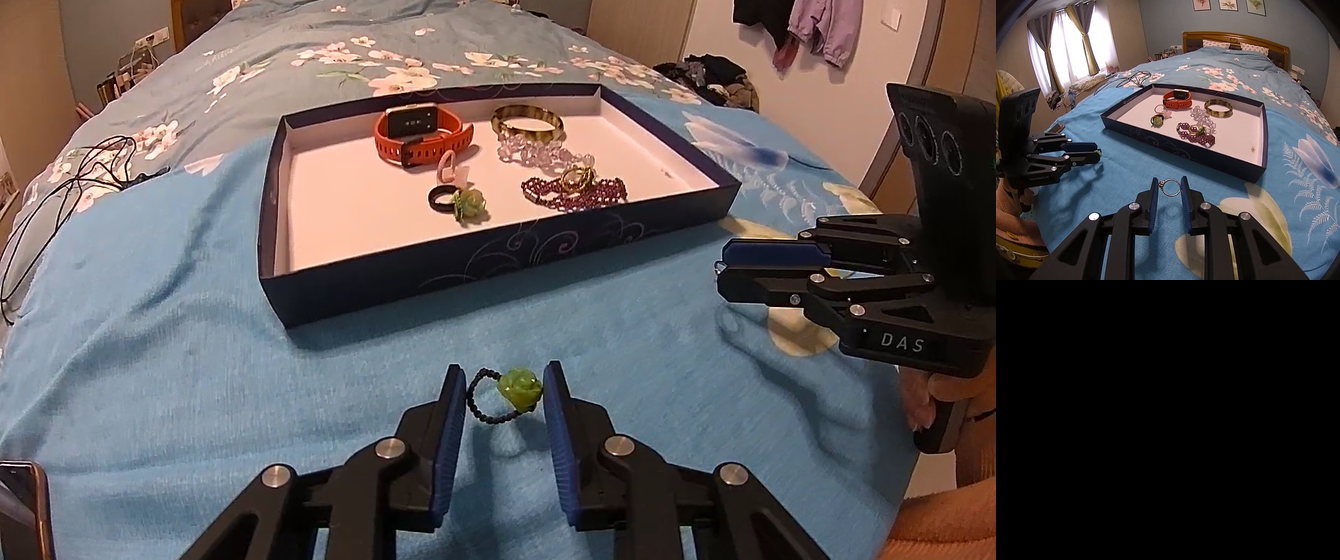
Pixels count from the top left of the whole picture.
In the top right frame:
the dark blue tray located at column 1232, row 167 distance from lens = 14.0cm
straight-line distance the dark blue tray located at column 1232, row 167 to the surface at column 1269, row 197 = 6.6cm
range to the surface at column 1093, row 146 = 18.4cm
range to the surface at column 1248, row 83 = 60.9cm
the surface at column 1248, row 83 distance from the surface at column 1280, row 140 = 63.6cm
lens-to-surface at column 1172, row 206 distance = 13.6cm
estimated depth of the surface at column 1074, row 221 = 12.3cm
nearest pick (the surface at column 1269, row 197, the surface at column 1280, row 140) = the surface at column 1269, row 197
